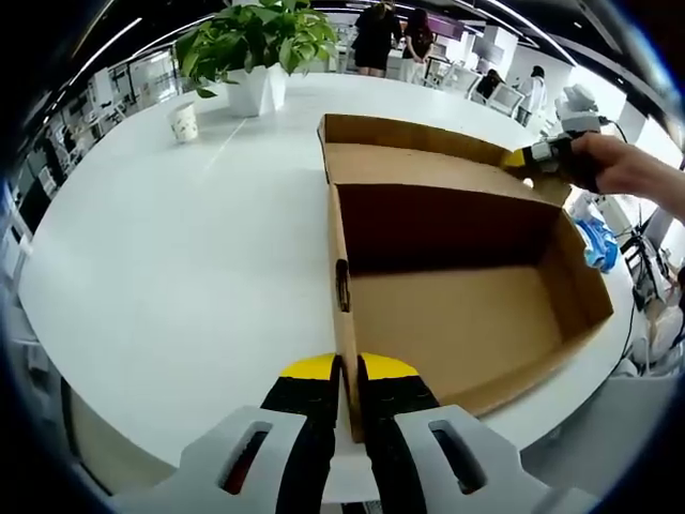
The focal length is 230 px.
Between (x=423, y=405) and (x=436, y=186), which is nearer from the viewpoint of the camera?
(x=423, y=405)

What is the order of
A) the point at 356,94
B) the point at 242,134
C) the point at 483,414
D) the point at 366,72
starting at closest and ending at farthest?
1. the point at 483,414
2. the point at 242,134
3. the point at 356,94
4. the point at 366,72

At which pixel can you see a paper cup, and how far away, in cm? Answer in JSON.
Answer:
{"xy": [184, 121], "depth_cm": 30.9}

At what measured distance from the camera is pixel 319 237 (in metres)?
0.235

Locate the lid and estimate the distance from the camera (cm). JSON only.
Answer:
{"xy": [417, 166], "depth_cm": 20.8}

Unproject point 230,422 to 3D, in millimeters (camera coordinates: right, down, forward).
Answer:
(-39, 54, 50)

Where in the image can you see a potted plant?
(252, 38)

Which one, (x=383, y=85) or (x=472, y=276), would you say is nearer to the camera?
(x=472, y=276)

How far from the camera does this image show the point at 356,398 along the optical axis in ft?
0.275

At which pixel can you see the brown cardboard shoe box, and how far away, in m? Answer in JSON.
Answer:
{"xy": [471, 321], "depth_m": 0.181}

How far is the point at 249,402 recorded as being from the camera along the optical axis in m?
0.138

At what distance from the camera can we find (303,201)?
10.34 inches

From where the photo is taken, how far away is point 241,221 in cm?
23.9

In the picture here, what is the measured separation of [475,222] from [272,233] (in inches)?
8.08

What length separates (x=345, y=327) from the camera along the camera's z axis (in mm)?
102

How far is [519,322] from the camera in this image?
0.182 metres

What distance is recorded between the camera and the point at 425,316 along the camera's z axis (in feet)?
0.597

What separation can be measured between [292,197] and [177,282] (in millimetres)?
170

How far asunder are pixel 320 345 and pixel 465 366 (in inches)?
4.88

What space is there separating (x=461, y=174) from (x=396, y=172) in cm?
8.8

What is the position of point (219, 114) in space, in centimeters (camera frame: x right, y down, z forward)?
(-34.8, -37.4, 44.1)
